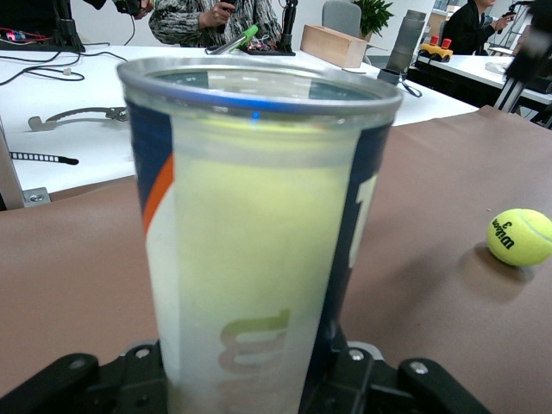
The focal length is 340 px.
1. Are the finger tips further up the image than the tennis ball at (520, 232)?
no
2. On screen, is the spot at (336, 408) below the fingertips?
yes
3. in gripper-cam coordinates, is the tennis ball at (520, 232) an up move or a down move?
up
